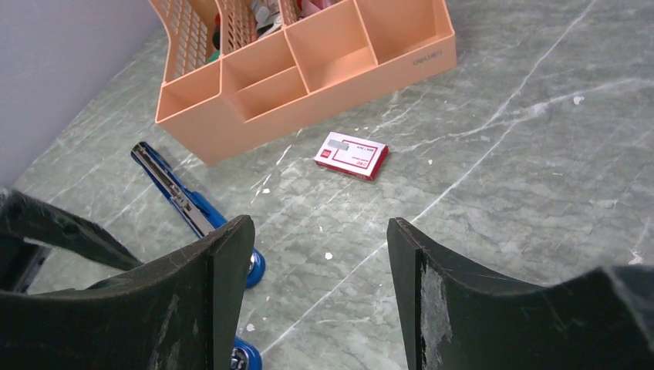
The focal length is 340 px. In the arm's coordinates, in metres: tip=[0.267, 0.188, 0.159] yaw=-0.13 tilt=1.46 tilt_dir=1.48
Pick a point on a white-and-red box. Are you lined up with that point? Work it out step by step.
White-and-red box: at (352, 155)
Spot straight below the gripper: (388, 304)
Offset right in the image ≈ -0.022 m
Offset up in the image ≈ 0.146 m
Image right, in the arm's axes = (cos(yaw), sin(yaw)) = (cos(-0.13), sin(-0.13)) = (0.992, -0.130)
Image up, in the arm's axes = (-sin(yaw), cos(yaw)) = (0.130, 0.992)
Move = offset right × image right + offset up × image up = -0.022 × (0.992, -0.130) + 0.146 × (0.130, 0.992) = (-0.003, 0.148) m
New position = tip + move = (0.267, 0.188) + (-0.003, 0.148) = (0.264, 0.336) m
Distance to move = √((-0.003)² + 0.148²) = 0.148 m
Lined up (within 0.02 m)? 0.148 ≥ 0.02, so no
